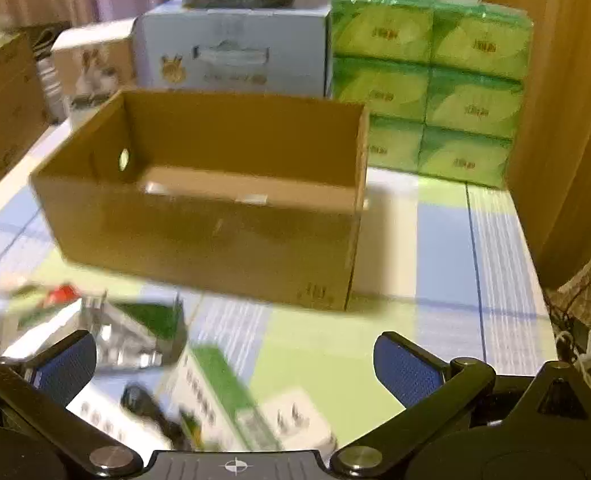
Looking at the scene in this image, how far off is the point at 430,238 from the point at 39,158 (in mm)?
634

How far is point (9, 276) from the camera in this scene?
0.426 meters

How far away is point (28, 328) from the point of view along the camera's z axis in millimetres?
327

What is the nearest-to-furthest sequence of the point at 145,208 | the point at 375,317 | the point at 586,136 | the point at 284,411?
the point at 284,411
the point at 145,208
the point at 375,317
the point at 586,136

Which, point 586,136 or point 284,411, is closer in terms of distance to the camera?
point 284,411

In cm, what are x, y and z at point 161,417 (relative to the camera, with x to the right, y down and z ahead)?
(-10.7, 14.8, 31.8)

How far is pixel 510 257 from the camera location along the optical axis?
0.488 m

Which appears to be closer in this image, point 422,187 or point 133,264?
point 133,264

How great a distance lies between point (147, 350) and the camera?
14.18 inches

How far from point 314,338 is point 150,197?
0.202 m

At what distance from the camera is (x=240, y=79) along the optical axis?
58.3cm

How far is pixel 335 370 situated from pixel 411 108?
1.172ft

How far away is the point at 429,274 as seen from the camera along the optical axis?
0.467 m

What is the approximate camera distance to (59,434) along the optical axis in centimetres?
5.7

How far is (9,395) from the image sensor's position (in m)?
0.064

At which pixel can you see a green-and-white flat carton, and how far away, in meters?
[220,400], 0.286 meters

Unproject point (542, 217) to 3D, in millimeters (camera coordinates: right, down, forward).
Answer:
(577, -49, 868)

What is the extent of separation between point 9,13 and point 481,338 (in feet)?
7.177
